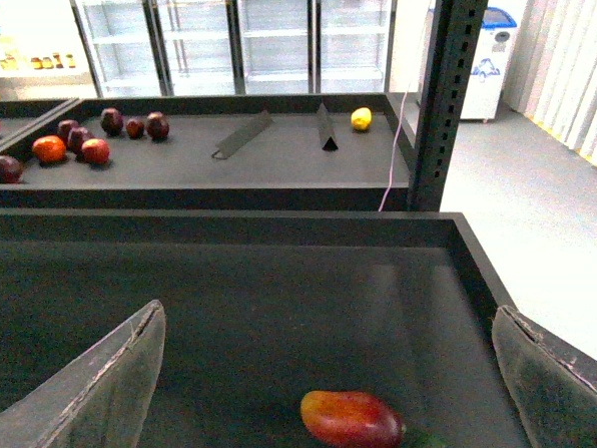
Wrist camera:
I want to know how far the spot at pixel (557, 340) is from the camera. Reply in plain English.
=> About 84 millimeters.
I want to know how far the spot at pixel (159, 315) is from the camera. Reply in plain English.
=> About 100 millimeters.
I want to know how far the spot at pixel (63, 158) is from the camera. Reply in plain English.
=> About 1199 millimeters.
I want to know how far the spot at pixel (477, 286) is from the camera. Reply in plain English.
=> About 658 millimeters.
I want to know how far the spot at pixel (291, 306) is from the camera. Reply in plain English.
=> About 681 millimeters.
I want to know how far the spot at pixel (373, 108) is from the camera. Reply in plain English.
=> About 1534 millimeters.
